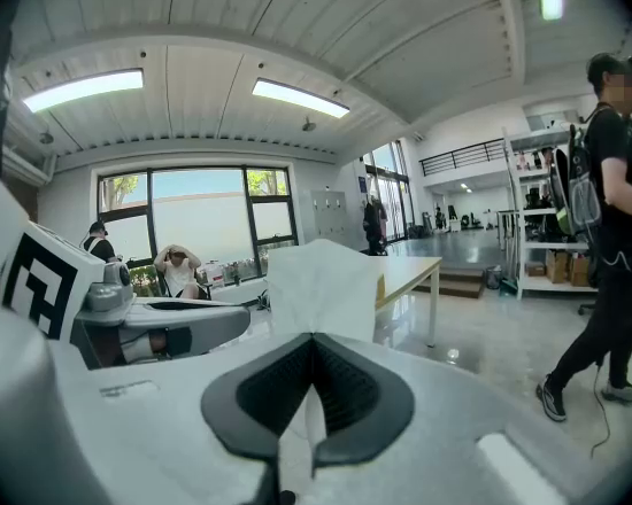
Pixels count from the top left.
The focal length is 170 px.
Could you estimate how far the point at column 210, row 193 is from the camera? approximately 256.9 centimeters
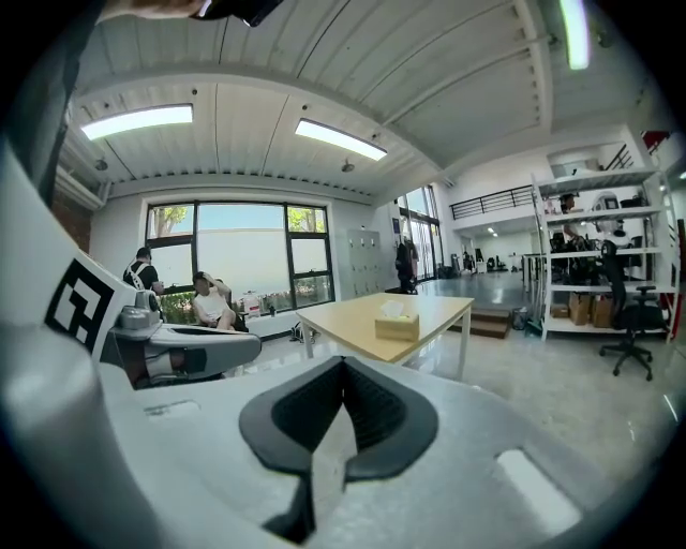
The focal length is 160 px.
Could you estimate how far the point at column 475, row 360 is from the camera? approximately 128.2 centimeters
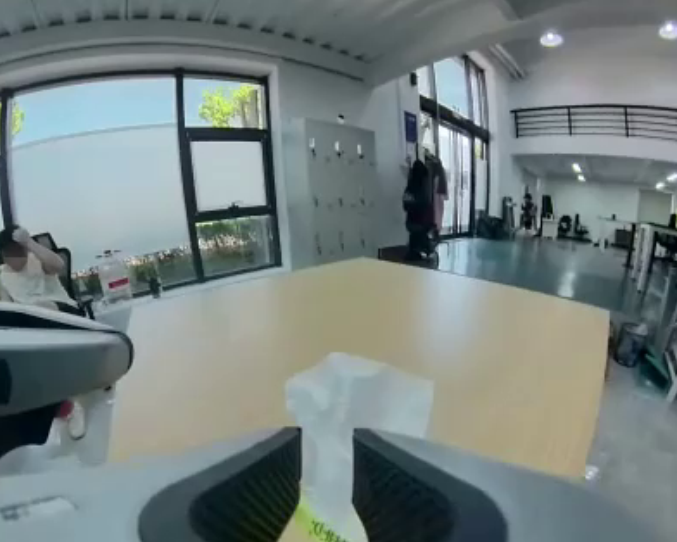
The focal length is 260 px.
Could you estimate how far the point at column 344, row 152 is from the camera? approximately 239.5 centimeters
